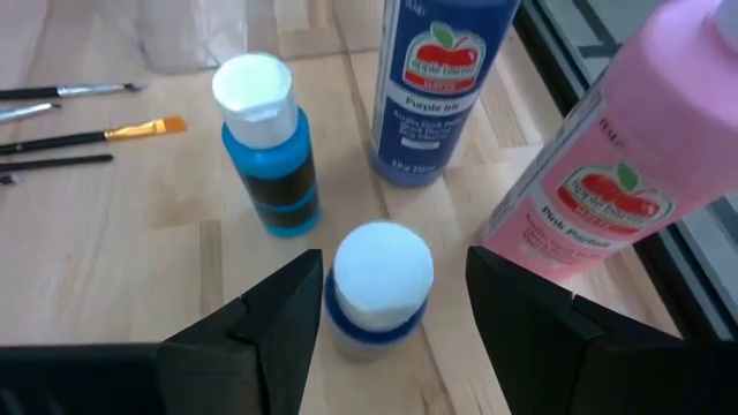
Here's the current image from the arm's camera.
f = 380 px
[request] A tool is carried from the short teal bottle located at (268,151) straight over to the blue bottle located at (444,81). Does it head left or right in the picture?
[reply] right
[request] Would the claim 'the short teal bottle located at (268,151) sits to the left of the tall pink bottle located at (623,173) from the camera's view' be a mistake?
[reply] no
[request] If the tall pink bottle located at (623,173) tows the short dark bottle located at (379,286) behind it, which way is the pair heading in the image, right or left?
[reply] right
